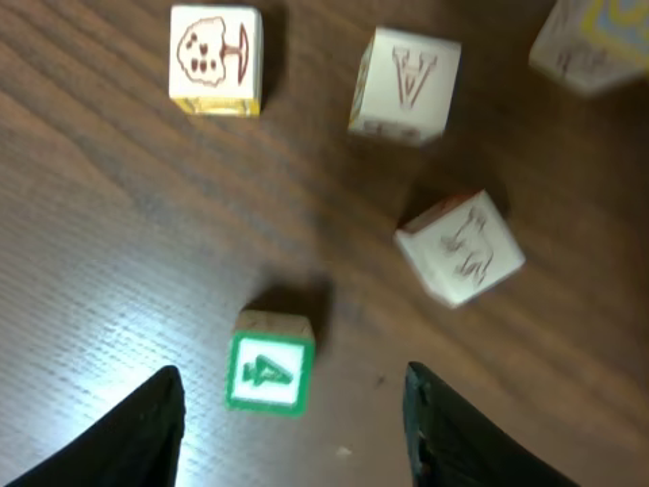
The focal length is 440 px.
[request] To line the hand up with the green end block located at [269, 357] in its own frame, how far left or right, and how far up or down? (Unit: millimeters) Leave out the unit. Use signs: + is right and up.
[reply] -6, -30
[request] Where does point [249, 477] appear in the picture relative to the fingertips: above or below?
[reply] below
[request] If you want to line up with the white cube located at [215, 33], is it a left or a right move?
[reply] left
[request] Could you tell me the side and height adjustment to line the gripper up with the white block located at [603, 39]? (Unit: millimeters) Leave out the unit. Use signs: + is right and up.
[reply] 107, 72
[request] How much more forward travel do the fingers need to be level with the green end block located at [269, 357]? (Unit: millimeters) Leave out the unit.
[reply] 51
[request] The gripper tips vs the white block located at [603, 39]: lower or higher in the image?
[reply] lower
